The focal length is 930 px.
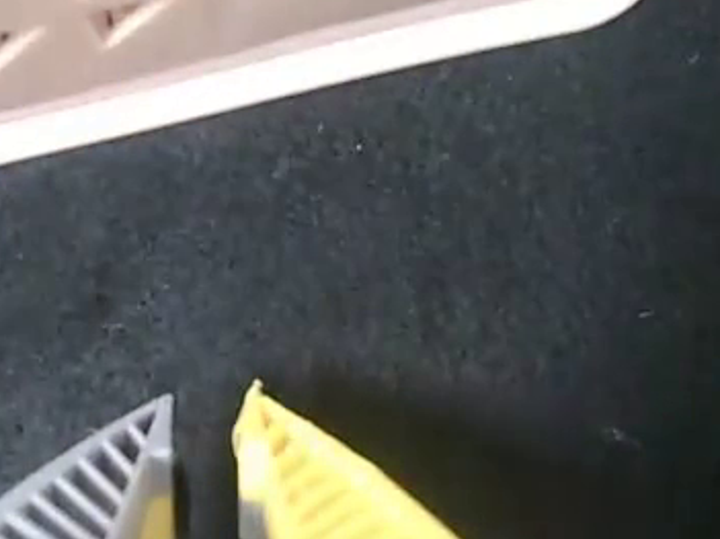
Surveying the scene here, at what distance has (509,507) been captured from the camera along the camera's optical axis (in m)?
0.141

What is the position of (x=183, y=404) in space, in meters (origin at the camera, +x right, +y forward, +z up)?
(-0.026, 0.138, -0.020)

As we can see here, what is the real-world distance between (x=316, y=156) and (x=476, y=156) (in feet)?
0.081

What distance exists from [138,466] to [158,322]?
0.113ft

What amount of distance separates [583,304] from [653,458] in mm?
25

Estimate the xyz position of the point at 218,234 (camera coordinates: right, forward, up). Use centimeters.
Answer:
(-2.2, 14.2, 0.5)

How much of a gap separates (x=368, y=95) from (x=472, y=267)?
3.1 centimetres

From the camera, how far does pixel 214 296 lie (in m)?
0.141

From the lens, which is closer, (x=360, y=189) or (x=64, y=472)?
(x=64, y=472)

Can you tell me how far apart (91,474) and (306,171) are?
0.060 meters

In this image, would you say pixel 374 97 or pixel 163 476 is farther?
pixel 374 97

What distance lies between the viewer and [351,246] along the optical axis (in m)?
0.144

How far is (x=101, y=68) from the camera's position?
5.14 inches

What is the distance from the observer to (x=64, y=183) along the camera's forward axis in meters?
0.141

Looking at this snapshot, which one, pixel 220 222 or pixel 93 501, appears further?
pixel 220 222

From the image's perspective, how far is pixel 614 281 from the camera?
149 millimetres

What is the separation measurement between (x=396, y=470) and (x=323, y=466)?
0.030 m

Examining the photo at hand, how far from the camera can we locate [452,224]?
147 mm

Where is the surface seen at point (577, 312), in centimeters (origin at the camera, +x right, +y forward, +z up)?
(3.3, 14.7, -0.7)

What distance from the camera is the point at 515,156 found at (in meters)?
0.149

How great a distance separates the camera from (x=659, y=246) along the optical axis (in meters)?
0.150
